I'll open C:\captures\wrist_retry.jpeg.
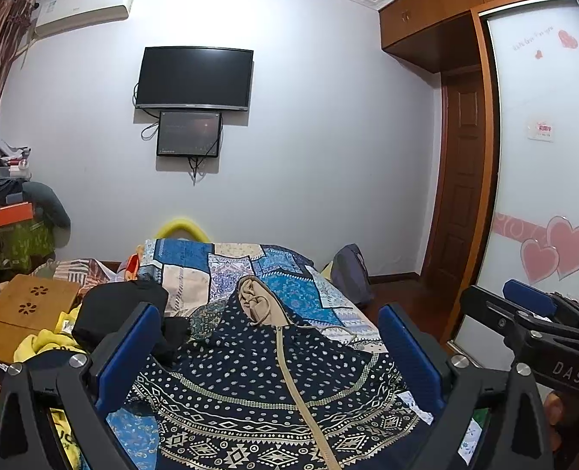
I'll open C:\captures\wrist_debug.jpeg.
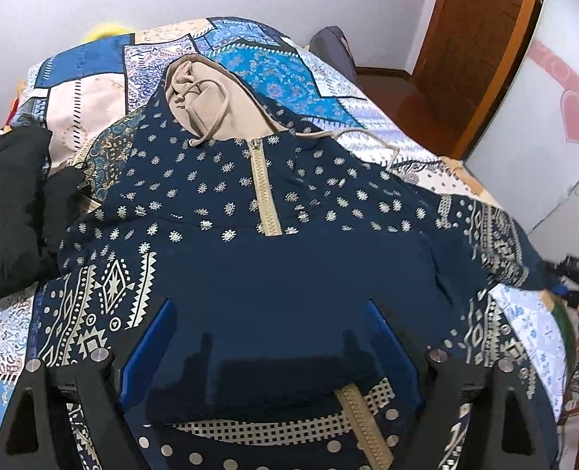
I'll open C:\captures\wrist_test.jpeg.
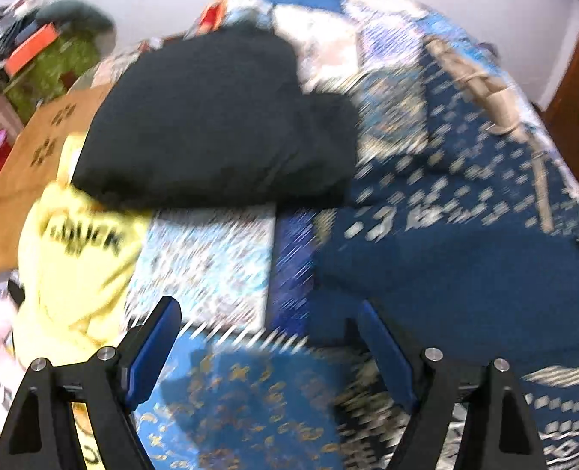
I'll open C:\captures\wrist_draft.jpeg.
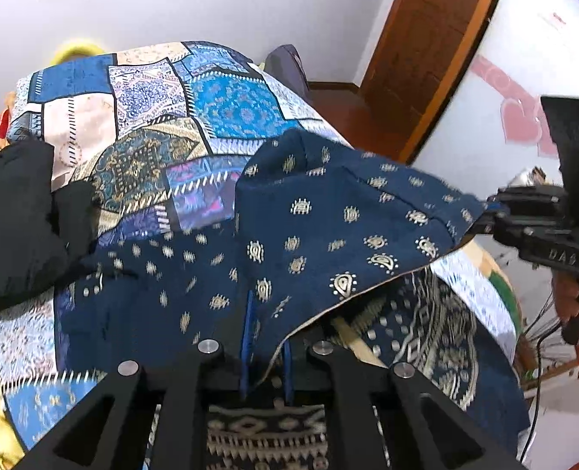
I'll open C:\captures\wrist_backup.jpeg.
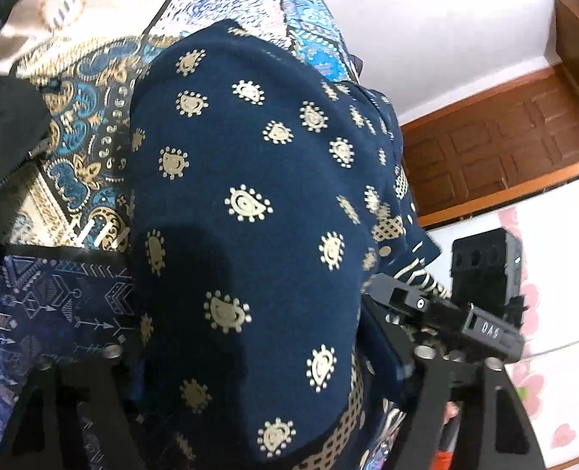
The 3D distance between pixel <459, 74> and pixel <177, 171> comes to 2.13 m.
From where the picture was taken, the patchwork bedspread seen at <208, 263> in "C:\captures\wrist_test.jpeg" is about 0.22 m away.
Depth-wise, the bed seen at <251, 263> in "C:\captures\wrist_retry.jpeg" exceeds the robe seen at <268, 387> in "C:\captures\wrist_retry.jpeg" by 0.59 m.
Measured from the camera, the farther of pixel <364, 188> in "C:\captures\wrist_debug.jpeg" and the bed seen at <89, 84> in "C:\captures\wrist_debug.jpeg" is the bed seen at <89, 84> in "C:\captures\wrist_debug.jpeg".
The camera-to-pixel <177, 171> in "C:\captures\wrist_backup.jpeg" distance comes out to 0.08 m.
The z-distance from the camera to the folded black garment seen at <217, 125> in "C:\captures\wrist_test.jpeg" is 0.19 m.
